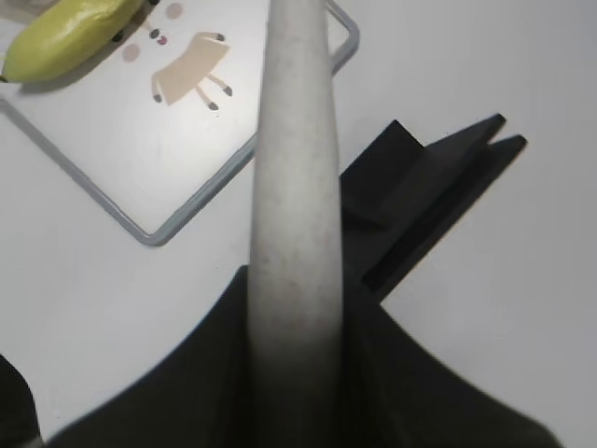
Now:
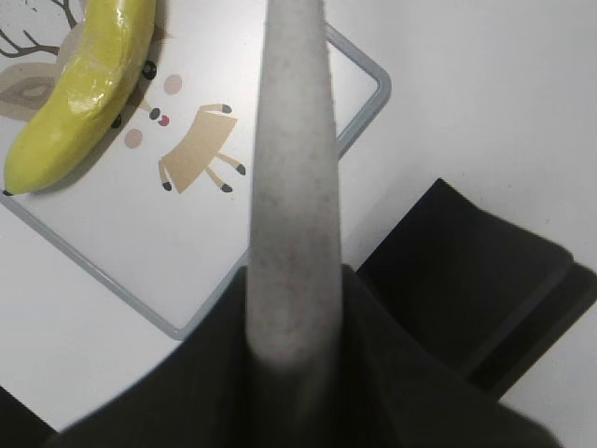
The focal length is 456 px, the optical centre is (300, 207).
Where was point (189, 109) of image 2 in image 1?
[187, 33]
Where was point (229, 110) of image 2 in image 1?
[222, 39]
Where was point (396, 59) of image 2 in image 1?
[364, 18]
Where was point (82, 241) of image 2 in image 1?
[64, 143]
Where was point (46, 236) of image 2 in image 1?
[27, 136]
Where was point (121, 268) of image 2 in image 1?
[100, 172]
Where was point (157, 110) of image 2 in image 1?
[157, 31]
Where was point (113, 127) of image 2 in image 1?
[113, 40]
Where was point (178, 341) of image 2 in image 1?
[147, 248]
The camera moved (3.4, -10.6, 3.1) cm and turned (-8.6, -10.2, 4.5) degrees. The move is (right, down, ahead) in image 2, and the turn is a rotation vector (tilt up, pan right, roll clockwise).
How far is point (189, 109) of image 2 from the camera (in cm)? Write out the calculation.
Match in image 1: (187, 33)
Lens distortion: small
Without the rotation = (187, 33) rotated by (8.6, 10.2, -4.5) degrees = (249, -37)
Shift in y = -37 - 109 = -146 px
Pixels from centre = -37 - 207 = -244 px
Depth = (focal length * move down - pixels from centre * move ahead) / shift = (456 * (-10.6) - (-244) * 3.1) / (-146) = (-4833.6 - (-756.4)) / (-146) = -4077.2 / (-146) = 27.9 cm
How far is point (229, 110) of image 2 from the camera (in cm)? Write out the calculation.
Match in image 1: (222, 39)
Lens distortion: small
Without the rotation = (222, 39) rotated by (8.6, 10.2, -4.5) degrees = (285, -36)
Shift in y = -36 - 110 = -146 px
Pixels from centre = -36 - 207 = -243 px
Depth = (focal length * move down - pixels from centre * move ahead) / shift = (456 * (-10.6) - (-243) * 3.1) / (-146) = (-4833.6 - (-753.3)) / (-146) = -4080.3 / (-146) = 27.9 cm
